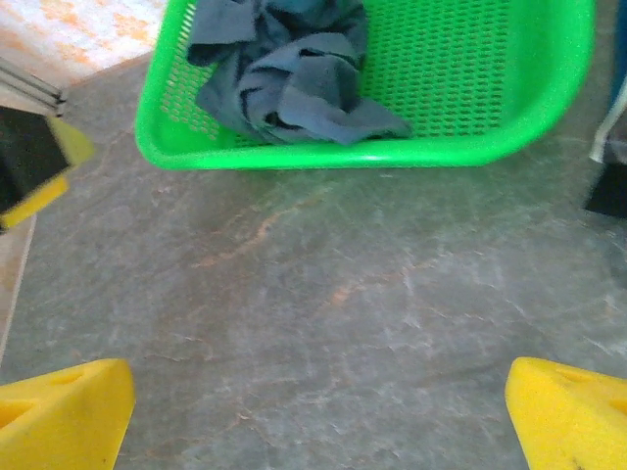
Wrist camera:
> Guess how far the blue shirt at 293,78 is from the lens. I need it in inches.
Close to 10.7 in.
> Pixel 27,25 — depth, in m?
It's 0.564 m away.
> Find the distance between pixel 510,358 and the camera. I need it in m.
It's roughly 0.270 m from the lens.
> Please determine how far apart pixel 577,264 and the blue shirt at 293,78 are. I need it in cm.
Close to 23.9 cm.
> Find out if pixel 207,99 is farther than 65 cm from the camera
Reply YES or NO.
NO
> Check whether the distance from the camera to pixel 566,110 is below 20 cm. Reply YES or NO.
NO
